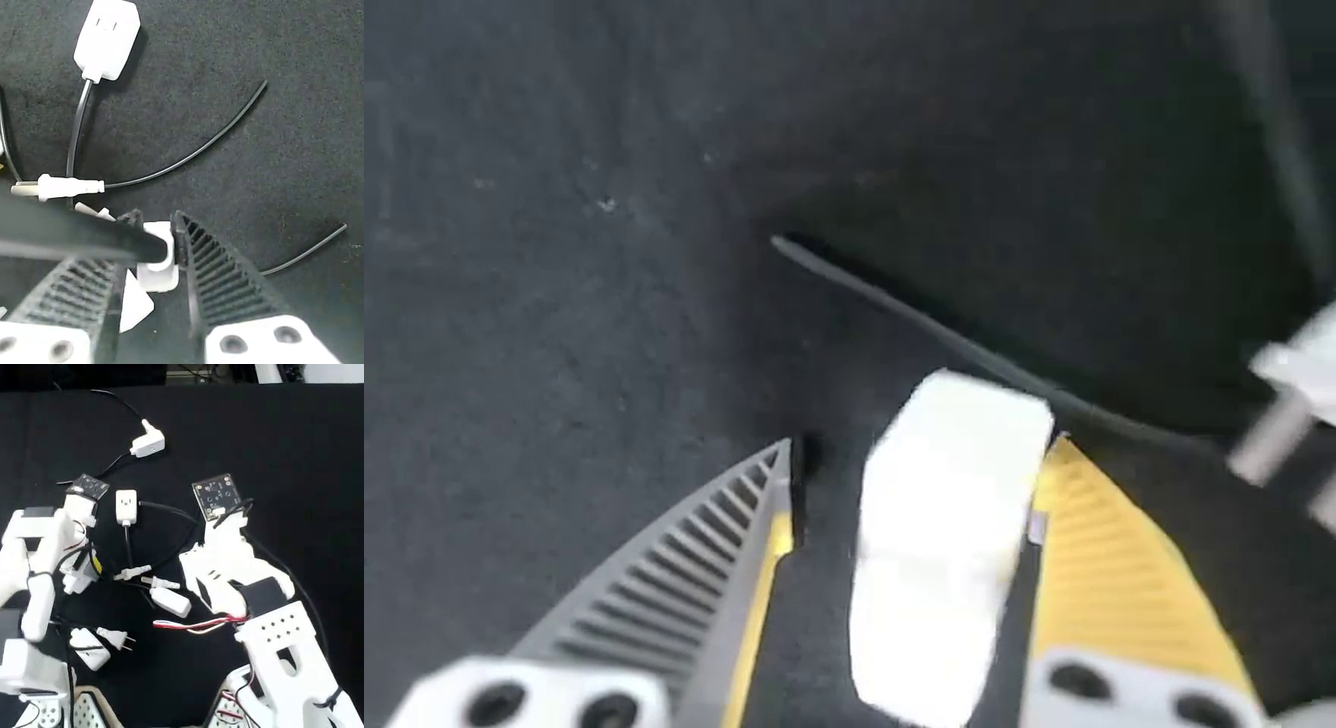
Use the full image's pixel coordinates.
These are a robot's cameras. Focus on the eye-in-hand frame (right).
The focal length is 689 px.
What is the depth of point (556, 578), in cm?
13.3
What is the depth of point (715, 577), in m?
0.093
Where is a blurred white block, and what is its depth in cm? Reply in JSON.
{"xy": [947, 531], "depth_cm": 9.4}
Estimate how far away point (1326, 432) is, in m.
0.102
